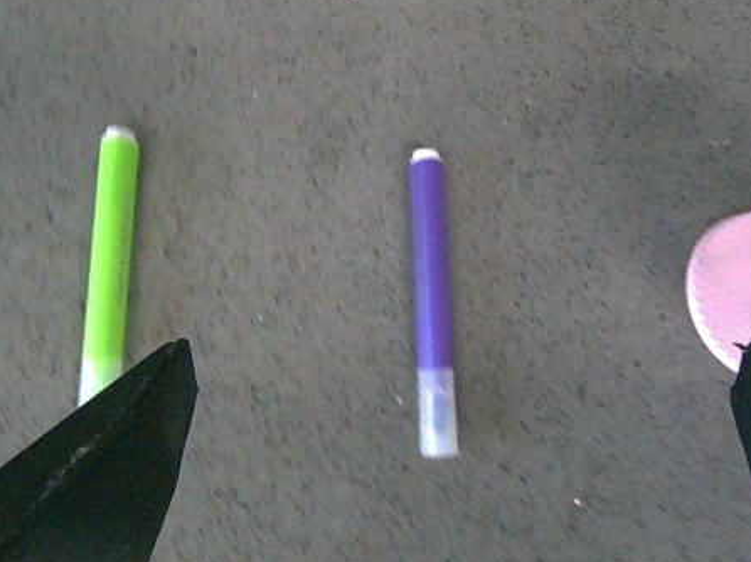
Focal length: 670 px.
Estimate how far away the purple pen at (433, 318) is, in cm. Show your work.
Physical size ≈ 13.3 cm
Opposite edges: (427, 148), (439, 457)
Size in pixels = √((439 − 427)² + (457 − 148)²) = 309 px
Distance = focal length × physical size ÷ size in pixels = 670 × 13.3 ÷ 309 = 28.8 cm
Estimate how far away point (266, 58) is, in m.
0.315
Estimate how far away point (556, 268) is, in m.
0.307
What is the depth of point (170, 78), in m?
0.305
